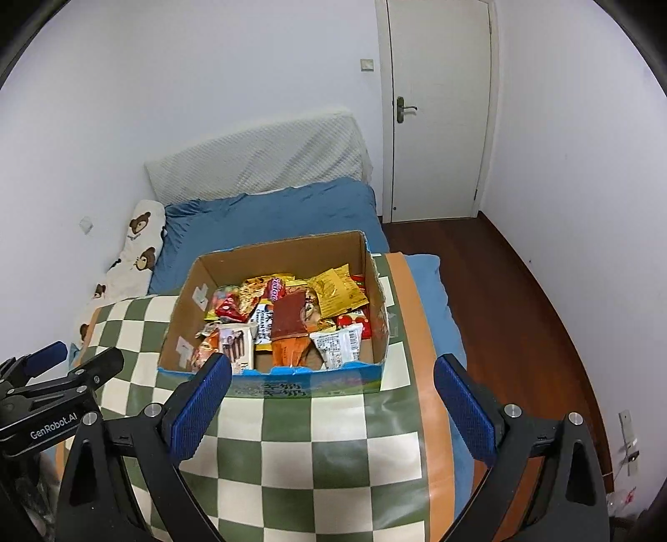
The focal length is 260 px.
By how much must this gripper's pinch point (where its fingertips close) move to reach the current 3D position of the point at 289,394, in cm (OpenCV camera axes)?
(-6.1, 12.5, 21.2)

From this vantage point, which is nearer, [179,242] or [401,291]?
[401,291]

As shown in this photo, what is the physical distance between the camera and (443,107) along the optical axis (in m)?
1.311

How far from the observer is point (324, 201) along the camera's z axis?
54.43 inches

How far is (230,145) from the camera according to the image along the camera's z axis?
1.367 metres

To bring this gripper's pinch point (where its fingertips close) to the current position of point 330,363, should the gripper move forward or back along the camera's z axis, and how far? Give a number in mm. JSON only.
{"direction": "forward", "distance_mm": 221}

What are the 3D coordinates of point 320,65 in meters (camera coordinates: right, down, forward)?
(-0.065, -1.266, 1.107)

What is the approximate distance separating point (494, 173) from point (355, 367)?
80.31 inches

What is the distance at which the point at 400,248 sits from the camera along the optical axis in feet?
5.861

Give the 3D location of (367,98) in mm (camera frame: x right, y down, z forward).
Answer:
(216, -1133, 1279)

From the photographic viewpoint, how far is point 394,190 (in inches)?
70.50

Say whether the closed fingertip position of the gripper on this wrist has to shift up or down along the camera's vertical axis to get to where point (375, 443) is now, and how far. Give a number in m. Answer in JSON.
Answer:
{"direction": "down", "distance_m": 0.185}

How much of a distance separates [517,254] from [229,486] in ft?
6.785

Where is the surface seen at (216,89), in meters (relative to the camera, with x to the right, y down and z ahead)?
(-0.694, -1.161, 1.112)

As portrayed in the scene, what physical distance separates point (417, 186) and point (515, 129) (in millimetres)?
908

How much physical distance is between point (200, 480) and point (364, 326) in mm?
379

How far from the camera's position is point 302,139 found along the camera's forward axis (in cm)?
140.4

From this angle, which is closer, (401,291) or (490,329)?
(401,291)

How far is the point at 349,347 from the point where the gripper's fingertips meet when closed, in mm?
242

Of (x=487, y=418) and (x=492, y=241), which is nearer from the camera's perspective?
(x=487, y=418)

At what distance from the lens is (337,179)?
61.45 inches

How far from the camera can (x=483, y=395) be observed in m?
0.075

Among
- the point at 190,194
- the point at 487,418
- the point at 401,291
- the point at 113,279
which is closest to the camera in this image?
the point at 487,418

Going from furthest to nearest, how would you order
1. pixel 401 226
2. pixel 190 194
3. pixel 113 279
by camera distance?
1. pixel 401 226
2. pixel 190 194
3. pixel 113 279

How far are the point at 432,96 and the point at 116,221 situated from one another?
2.111 meters

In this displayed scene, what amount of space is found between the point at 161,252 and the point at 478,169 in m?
2.291

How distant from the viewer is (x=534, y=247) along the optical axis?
1.341m
